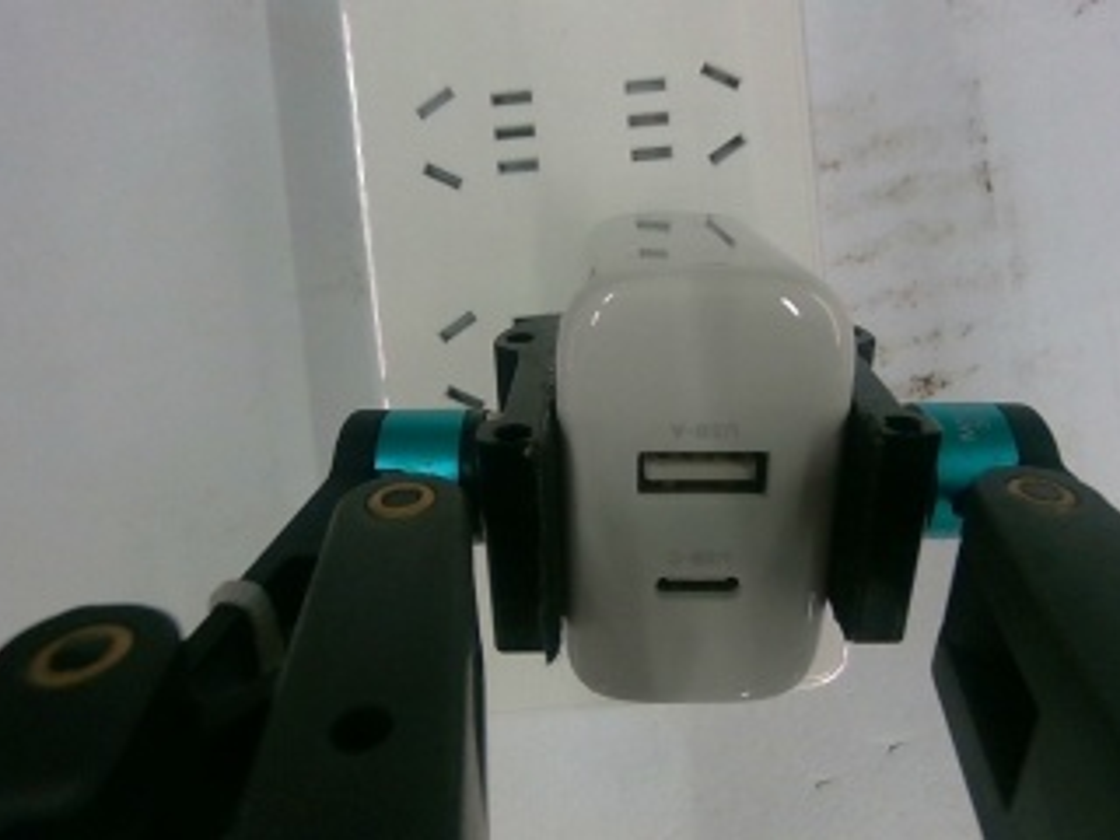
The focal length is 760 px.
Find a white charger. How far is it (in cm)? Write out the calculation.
Location: (705, 334)
Edges: (568, 456), (838, 456)
Apparent size = 838 - 568 = 270 px
Real size: about 3.2 cm
Distance from the camera = focal length * real size / apparent size = 760 * 3.2 / 270 = 9.0 cm
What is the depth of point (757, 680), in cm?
9.9
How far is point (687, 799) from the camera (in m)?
0.179
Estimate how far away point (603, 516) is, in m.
0.091
